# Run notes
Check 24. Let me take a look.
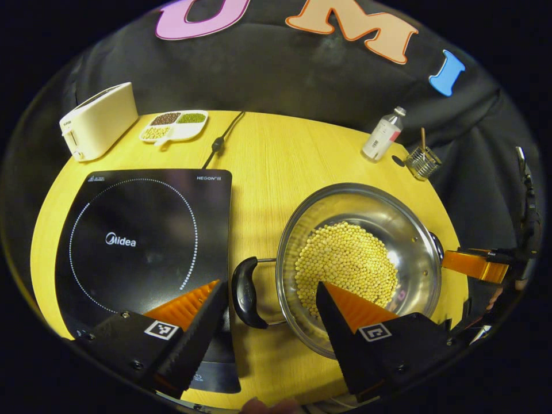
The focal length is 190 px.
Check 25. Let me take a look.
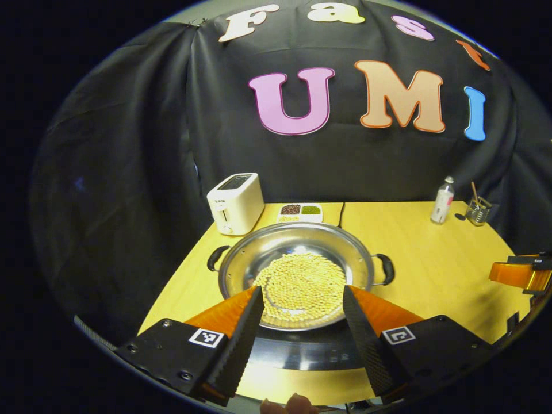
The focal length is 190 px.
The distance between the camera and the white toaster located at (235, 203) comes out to 20.9 inches.
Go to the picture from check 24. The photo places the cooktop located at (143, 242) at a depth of 6.3 inches.
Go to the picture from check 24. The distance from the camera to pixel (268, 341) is 6.4 inches.
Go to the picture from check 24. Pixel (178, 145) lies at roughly 12.9 inches from the camera.
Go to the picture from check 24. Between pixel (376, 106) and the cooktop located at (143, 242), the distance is 26.4 inches.
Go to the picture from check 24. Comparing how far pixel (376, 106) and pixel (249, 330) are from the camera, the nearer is pixel (249, 330).
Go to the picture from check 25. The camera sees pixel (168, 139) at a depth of 24.0 inches.
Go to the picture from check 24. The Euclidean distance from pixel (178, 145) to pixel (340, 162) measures 14.1 inches.
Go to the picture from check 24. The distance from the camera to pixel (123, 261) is 5.5 inches.
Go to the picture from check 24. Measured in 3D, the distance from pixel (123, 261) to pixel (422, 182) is 28.3 inches.
